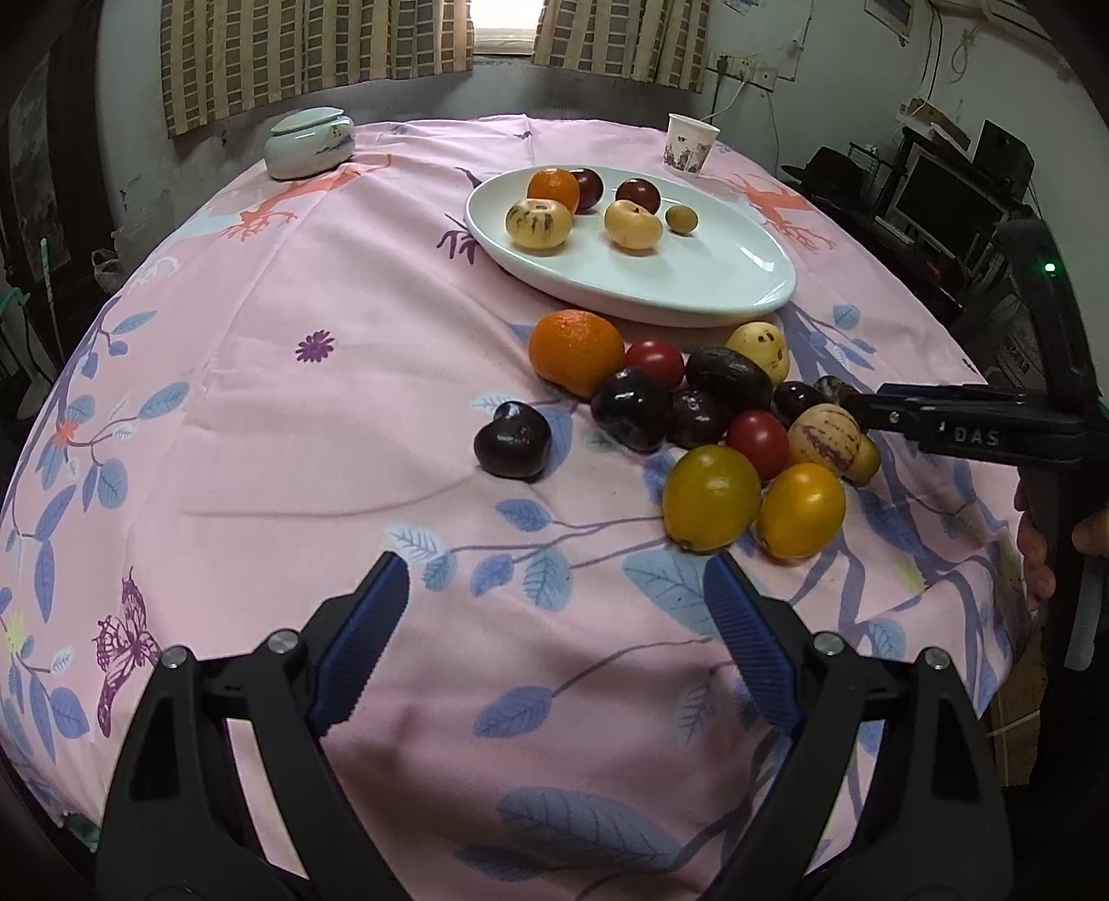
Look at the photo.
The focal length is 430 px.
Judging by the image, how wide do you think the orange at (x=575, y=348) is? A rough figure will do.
0.04 m

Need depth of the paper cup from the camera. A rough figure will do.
0.43 m

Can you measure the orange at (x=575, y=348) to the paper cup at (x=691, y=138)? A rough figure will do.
0.47 m

